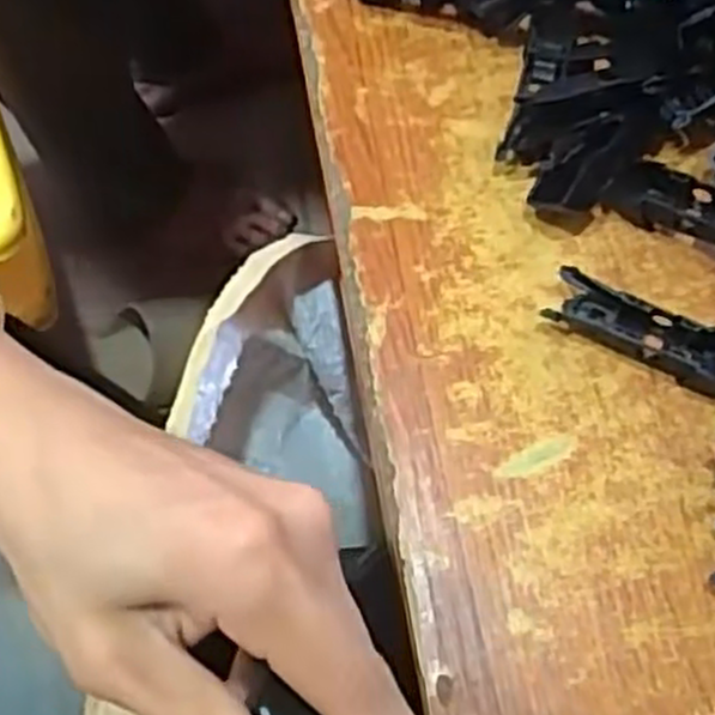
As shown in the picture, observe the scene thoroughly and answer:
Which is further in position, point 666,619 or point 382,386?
point 382,386

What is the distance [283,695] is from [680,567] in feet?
0.487

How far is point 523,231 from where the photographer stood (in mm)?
345

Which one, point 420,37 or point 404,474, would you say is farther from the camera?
point 420,37

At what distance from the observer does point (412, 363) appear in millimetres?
326

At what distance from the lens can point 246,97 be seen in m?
1.065

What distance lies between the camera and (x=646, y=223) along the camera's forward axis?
1.122 ft

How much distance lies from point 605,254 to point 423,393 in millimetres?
85

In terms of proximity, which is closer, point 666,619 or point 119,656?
point 119,656

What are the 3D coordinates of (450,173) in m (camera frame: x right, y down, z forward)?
(0.034, -0.067, 0.354)

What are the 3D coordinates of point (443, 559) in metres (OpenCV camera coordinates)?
(0.028, 0.065, 0.300)

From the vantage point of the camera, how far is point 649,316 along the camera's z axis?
1.050 feet

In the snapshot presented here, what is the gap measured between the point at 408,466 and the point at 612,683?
0.093 meters

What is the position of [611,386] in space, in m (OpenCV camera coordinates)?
(0.087, 0.010, 0.321)

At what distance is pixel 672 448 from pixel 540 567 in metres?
0.061

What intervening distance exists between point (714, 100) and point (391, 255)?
0.127 meters

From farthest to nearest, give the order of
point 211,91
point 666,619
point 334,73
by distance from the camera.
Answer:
point 211,91 → point 334,73 → point 666,619

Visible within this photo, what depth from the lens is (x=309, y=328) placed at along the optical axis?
1.301 ft

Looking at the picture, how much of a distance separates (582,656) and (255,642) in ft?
0.424

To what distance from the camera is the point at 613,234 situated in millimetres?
343

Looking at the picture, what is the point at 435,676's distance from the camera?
288mm

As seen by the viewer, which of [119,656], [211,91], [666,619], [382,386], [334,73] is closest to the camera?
[119,656]

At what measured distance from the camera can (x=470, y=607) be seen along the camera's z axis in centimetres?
29.4
